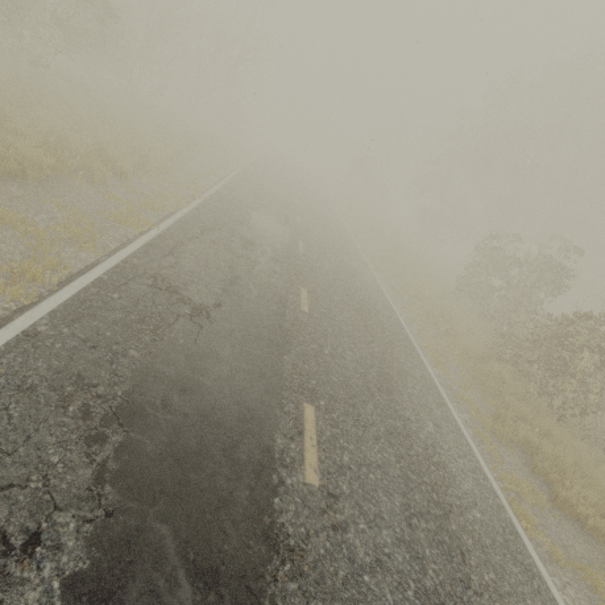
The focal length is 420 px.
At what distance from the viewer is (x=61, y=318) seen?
501 centimetres

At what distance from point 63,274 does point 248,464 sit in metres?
4.04

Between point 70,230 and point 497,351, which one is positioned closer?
point 70,230

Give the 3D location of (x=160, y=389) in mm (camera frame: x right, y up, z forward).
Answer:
(-1626, -1000, 4687)

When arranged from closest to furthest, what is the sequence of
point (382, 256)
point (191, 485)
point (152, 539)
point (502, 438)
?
point (152, 539), point (191, 485), point (502, 438), point (382, 256)

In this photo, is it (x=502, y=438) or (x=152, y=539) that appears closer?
(x=152, y=539)

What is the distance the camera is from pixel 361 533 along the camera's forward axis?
430cm

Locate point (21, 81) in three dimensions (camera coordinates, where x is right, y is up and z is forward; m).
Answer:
(-9.23, 7.22, 13.87)

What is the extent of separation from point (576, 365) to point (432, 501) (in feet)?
27.5

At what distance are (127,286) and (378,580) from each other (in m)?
5.15

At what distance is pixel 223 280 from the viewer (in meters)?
8.48

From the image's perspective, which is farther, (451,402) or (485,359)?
(485,359)

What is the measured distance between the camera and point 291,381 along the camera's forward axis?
628cm

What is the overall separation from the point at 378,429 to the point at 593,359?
8.20 m

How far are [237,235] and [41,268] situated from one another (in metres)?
6.70

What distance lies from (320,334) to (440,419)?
2824mm

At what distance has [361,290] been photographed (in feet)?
45.0

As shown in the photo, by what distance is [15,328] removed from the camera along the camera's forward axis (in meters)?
4.48

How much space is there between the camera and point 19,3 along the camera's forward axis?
46.5ft

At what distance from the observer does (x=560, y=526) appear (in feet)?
23.9

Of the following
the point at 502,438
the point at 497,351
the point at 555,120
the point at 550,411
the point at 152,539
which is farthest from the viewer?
the point at 555,120
